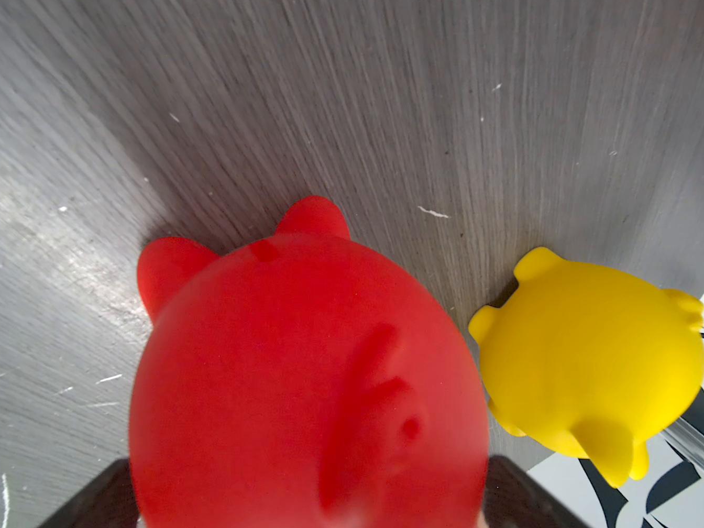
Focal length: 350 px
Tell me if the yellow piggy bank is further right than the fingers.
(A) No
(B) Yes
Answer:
B
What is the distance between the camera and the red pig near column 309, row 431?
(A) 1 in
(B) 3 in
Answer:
B
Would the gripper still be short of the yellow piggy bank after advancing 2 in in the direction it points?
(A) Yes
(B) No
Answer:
A
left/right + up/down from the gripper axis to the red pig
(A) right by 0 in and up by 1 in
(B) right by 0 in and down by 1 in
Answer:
A
